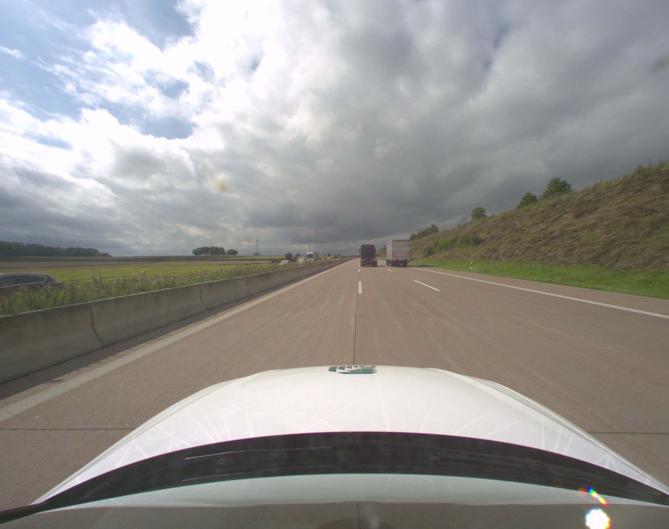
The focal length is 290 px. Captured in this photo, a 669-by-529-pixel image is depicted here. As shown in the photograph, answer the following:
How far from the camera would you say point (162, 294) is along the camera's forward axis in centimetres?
725

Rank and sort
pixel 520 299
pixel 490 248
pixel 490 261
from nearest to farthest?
pixel 520 299, pixel 490 261, pixel 490 248

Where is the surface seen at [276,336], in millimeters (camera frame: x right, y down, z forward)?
(-1127, 1382, 5819)

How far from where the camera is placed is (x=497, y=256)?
32.9 m

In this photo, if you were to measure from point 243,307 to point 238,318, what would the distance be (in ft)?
5.54

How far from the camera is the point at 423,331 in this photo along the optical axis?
19.2 feet

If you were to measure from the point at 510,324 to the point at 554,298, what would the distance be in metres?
5.09

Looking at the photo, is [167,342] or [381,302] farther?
[381,302]

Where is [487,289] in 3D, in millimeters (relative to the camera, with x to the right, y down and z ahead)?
(6821, 1095, 12680)

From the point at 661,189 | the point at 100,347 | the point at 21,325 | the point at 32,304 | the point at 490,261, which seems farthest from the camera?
the point at 490,261

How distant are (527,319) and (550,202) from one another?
139 feet

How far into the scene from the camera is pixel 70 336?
499 centimetres

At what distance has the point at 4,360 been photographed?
4064mm

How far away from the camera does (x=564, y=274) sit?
1861cm

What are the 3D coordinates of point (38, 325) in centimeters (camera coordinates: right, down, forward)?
(-436, 88, 455)

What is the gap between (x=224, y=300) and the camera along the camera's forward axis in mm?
10077

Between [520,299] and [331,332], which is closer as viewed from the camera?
[331,332]

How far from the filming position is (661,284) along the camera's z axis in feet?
40.6

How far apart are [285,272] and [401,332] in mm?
13663

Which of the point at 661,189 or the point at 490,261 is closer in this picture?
the point at 661,189

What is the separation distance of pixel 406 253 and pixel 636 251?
25.2 m

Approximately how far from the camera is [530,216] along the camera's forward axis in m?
38.8

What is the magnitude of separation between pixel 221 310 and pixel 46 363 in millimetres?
4503
